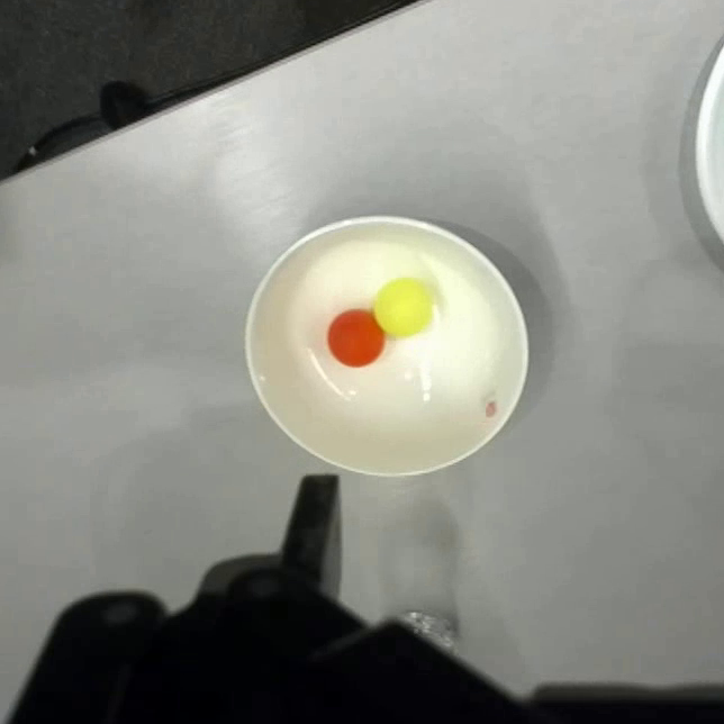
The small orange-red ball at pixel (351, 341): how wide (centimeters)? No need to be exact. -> 4 cm
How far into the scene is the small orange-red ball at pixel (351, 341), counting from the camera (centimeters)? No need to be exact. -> 54 cm
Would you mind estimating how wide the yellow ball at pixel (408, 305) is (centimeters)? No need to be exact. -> 4 cm
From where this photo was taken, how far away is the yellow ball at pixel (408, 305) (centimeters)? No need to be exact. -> 52 cm
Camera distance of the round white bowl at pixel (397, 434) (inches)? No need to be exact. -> 22 in
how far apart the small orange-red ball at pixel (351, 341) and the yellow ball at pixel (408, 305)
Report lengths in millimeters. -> 49 mm
